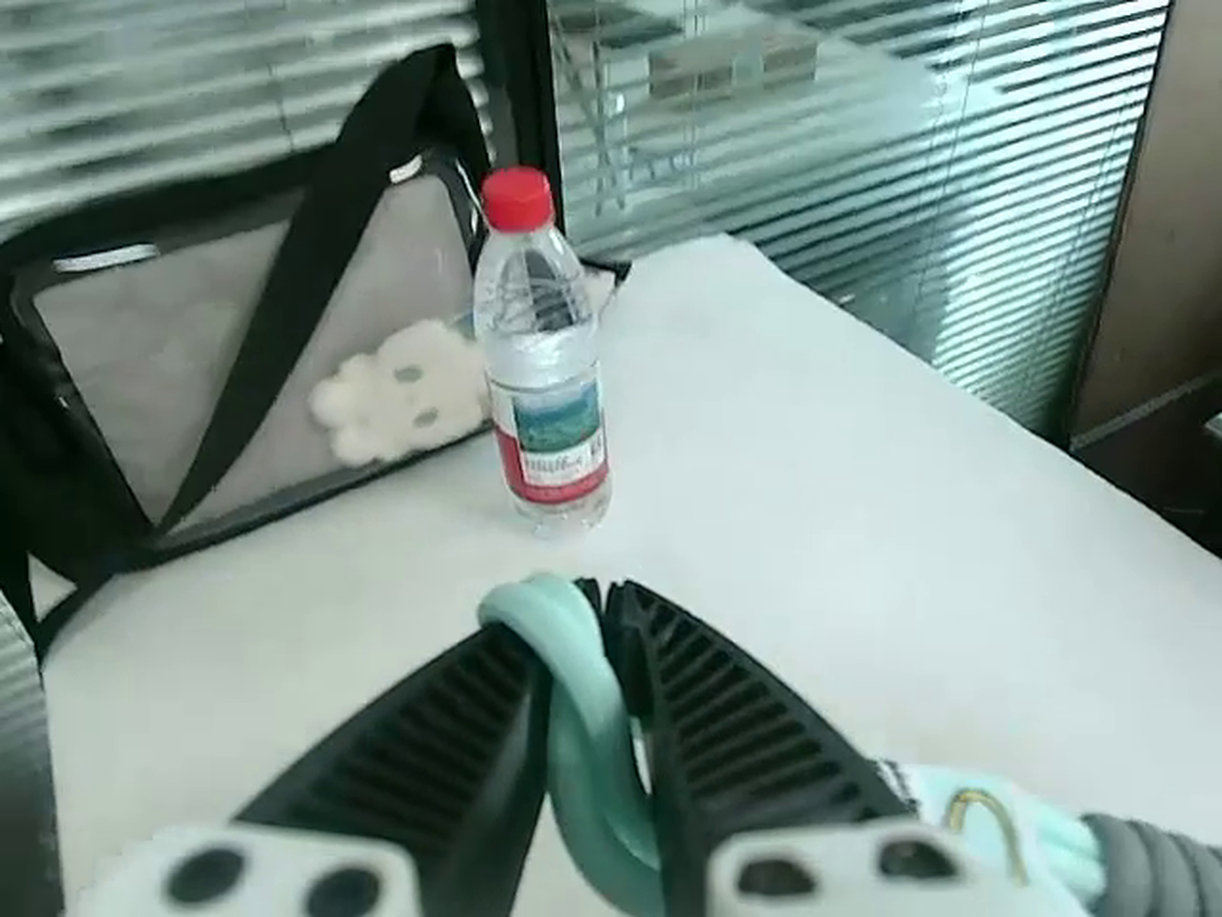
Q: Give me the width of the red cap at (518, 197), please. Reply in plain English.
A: It measures about 3.2 cm.
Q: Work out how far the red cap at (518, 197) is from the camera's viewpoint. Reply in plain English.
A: Maybe 38.7 cm.
